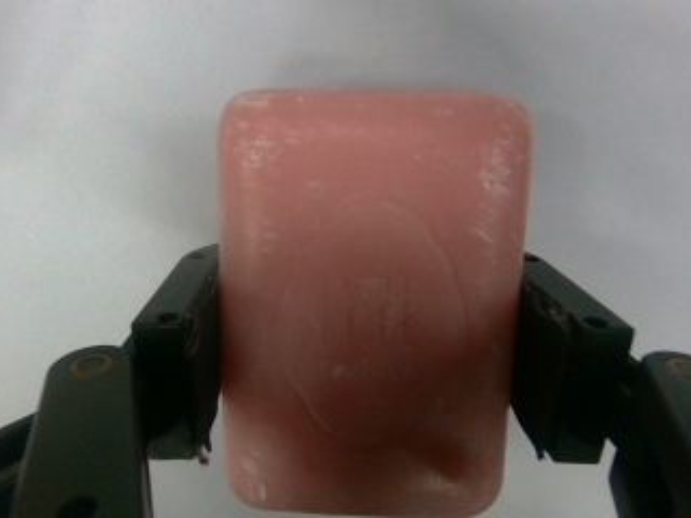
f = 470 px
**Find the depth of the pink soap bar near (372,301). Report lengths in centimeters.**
7.6 centimeters

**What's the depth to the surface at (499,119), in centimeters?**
7.5 centimeters

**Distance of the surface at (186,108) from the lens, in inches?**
4.3 inches

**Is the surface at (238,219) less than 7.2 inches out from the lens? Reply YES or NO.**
YES

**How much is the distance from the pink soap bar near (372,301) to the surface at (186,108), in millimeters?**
70 millimeters

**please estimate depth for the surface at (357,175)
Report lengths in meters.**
0.073 meters

